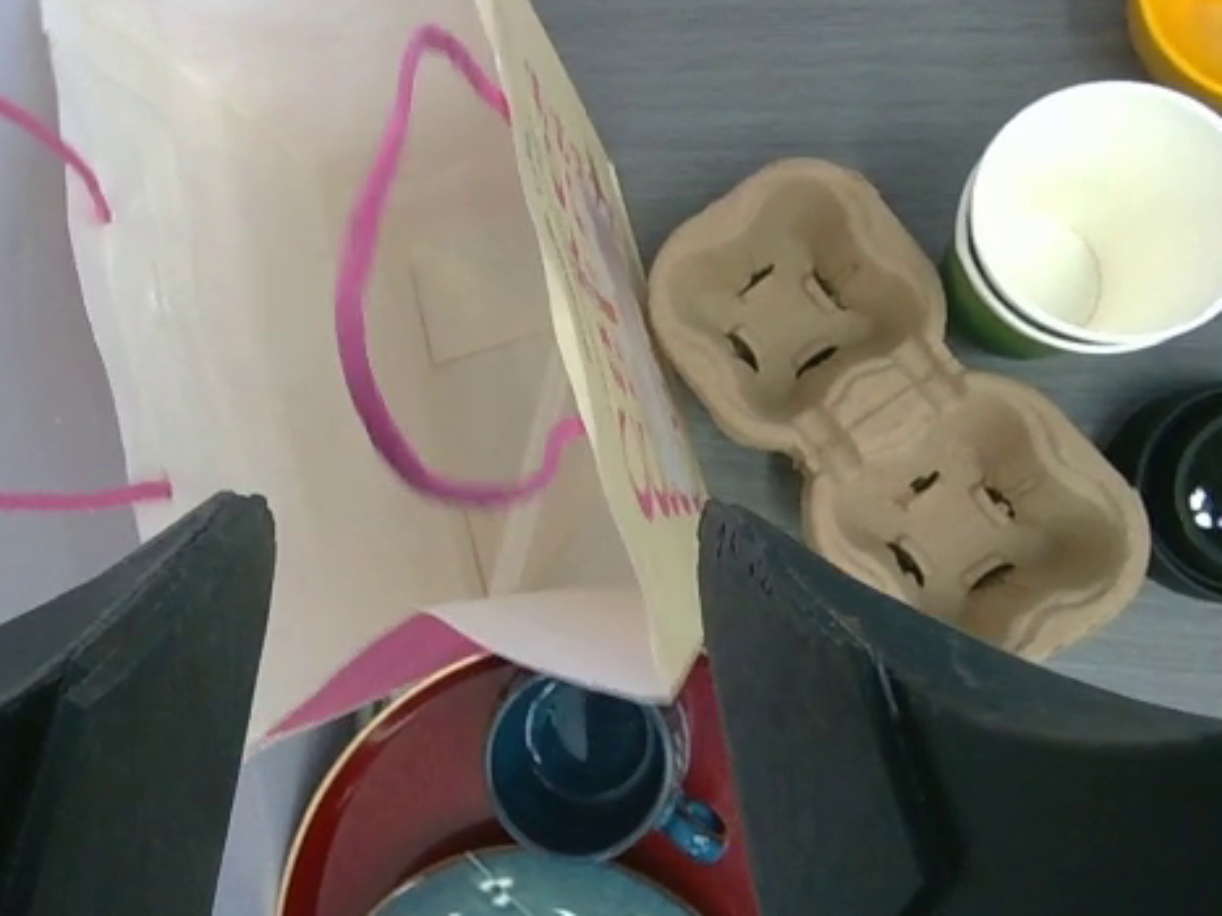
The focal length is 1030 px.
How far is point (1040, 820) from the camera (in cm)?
5.7
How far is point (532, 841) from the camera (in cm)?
40.4
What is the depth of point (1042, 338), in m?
0.35
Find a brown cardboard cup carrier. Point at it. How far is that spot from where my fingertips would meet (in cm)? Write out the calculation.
Where the fingertips would meet: at (481, 516), depth ≈ 14.9 cm
Brown cardboard cup carrier: at (959, 495), depth ≈ 42.1 cm
Ahead = object depth - fingertip depth = 42.1 - 14.9 = 27.2 cm
Right of the fingertips ≈ 19.0 cm
Down from the fingertips ≈ 2.5 cm
Straight-line distance = √(ahead² + right² + down²) = √(27.2² + 19.0² + 2.5²) = 33.3 cm
